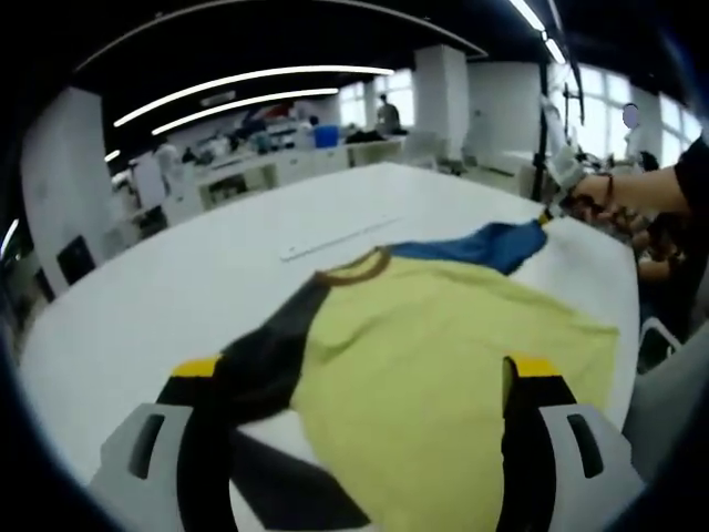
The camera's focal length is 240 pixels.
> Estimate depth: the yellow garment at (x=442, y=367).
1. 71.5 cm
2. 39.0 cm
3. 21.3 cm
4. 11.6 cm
3. 21.3 cm
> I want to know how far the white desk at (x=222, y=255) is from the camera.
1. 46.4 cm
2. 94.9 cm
1. 46.4 cm
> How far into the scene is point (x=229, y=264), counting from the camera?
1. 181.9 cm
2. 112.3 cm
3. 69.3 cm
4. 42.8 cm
4. 42.8 cm
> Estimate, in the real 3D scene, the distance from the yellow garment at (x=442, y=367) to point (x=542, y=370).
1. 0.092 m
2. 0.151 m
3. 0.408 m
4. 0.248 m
2. 0.151 m
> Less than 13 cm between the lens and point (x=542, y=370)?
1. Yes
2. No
1. Yes
